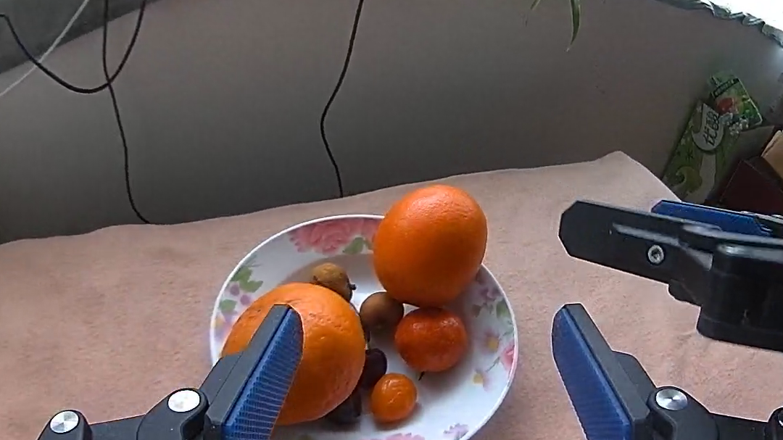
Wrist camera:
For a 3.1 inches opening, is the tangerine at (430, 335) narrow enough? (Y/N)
Y
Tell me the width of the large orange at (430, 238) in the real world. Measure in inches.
2.4 inches
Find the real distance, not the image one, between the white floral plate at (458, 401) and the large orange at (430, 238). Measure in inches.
3.6 inches
